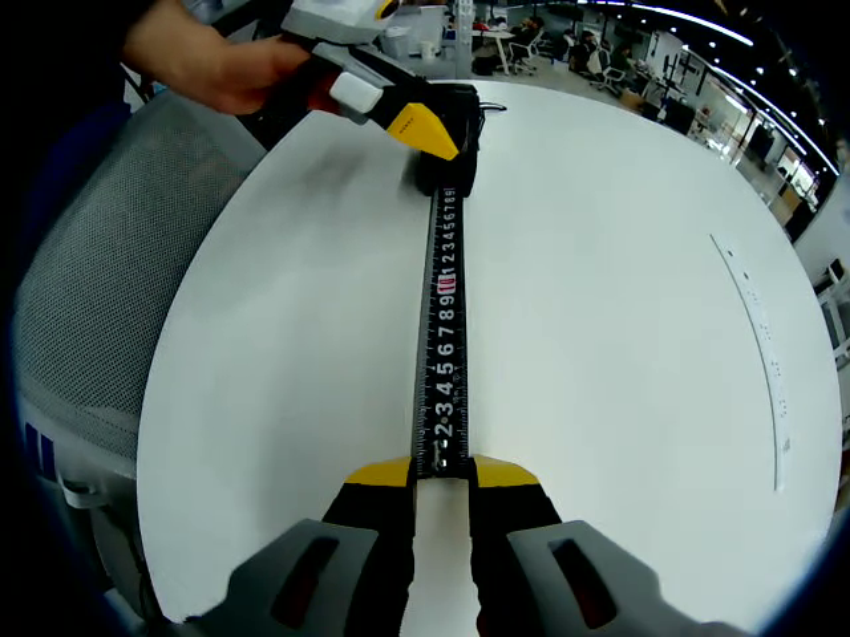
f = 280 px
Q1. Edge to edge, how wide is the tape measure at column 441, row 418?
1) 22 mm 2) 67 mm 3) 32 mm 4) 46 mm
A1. 1

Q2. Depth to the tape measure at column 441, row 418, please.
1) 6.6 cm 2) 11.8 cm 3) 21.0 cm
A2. 2

